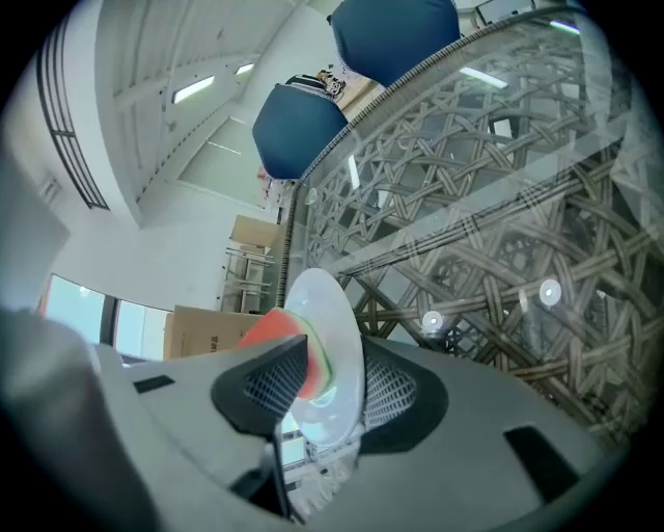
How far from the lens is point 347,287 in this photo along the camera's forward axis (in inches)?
5.88

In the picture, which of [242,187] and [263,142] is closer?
[263,142]

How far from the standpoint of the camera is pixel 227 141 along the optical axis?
3.333m

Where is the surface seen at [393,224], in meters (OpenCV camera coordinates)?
(0.051, -0.032, 0.122)

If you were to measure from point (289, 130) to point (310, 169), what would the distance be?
45.4cm

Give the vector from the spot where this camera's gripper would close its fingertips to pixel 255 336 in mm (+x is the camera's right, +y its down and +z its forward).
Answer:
(-60, 11, 17)

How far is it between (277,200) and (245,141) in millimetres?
2567

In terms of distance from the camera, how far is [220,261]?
2540mm

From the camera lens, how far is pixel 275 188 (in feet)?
11.772

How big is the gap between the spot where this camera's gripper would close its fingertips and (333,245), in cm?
10.7

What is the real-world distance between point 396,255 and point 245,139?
236.29 inches

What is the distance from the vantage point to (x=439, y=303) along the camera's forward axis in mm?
83

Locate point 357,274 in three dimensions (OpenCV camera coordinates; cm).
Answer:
(2.4, 1.0, 14.3)

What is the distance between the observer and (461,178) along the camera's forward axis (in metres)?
0.080

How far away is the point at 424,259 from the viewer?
0.096m

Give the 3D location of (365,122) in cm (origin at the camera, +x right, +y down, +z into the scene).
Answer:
(4.9, -20.2, 17.5)

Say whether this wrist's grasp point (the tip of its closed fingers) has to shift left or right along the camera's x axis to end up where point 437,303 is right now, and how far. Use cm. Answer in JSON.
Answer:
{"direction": "right", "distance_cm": 7.2}

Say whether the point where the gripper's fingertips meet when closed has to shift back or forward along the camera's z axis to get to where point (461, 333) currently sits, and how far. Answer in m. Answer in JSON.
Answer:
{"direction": "back", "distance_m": 0.038}

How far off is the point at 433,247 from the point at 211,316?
1.563 m

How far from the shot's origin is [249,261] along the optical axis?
217.8cm

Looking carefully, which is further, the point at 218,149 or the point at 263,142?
the point at 218,149

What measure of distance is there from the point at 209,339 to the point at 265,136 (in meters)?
1.488

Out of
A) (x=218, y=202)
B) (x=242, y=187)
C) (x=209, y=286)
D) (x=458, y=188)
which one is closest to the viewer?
(x=458, y=188)

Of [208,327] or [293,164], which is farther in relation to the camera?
[208,327]

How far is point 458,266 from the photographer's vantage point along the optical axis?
7.8cm

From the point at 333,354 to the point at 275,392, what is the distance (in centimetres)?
4.7

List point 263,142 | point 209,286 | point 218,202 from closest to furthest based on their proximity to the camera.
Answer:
point 263,142
point 209,286
point 218,202
